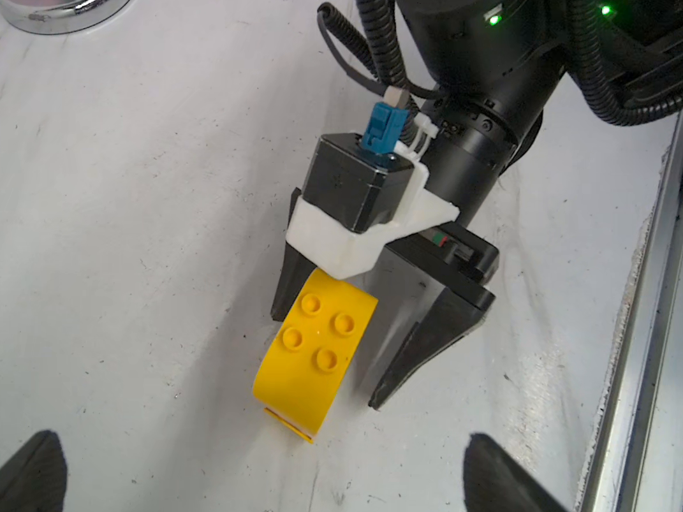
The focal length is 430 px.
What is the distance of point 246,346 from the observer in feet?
0.88

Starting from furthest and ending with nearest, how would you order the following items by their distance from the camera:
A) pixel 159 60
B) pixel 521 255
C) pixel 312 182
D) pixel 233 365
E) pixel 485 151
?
pixel 159 60, pixel 521 255, pixel 233 365, pixel 485 151, pixel 312 182

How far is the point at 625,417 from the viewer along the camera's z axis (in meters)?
0.29

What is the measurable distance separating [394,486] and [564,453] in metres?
0.10

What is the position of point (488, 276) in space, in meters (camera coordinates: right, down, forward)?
(0.068, 0.008, 0.226)

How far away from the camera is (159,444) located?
240 mm

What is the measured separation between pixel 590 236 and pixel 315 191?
245mm

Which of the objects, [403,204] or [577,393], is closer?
[403,204]

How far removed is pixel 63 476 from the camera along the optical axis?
0.304ft

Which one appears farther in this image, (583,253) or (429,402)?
(583,253)

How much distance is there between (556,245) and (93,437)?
1.043 feet

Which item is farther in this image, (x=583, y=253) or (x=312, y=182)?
(x=583, y=253)

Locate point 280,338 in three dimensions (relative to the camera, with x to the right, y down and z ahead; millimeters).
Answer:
(-27, 32, 185)

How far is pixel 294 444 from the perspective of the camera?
0.25 meters

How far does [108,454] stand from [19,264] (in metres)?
0.14

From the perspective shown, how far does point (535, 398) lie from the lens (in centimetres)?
28.4

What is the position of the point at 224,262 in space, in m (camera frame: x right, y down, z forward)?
(-0.081, 0.004, 0.287)

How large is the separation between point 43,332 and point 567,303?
1.106 feet

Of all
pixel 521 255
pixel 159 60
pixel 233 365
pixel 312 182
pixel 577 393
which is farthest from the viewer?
pixel 159 60

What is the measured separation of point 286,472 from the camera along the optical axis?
0.807ft

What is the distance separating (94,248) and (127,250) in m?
0.02

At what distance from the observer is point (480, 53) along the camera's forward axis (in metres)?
0.18

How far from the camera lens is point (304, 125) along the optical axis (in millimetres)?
342
